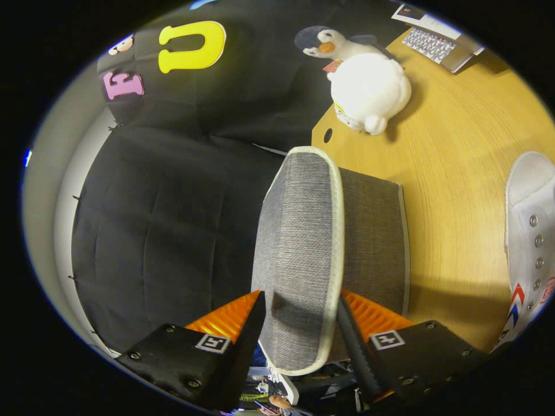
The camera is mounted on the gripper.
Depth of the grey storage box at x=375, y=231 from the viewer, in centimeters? Approximately 18.6 cm
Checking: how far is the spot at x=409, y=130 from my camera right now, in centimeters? Approximately 22.5 cm
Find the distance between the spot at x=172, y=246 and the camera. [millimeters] Approximately 824 mm
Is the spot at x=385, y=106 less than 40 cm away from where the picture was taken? Yes
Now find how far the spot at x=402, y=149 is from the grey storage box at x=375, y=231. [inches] Approximately 6.8 in
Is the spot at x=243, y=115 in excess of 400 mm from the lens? Yes
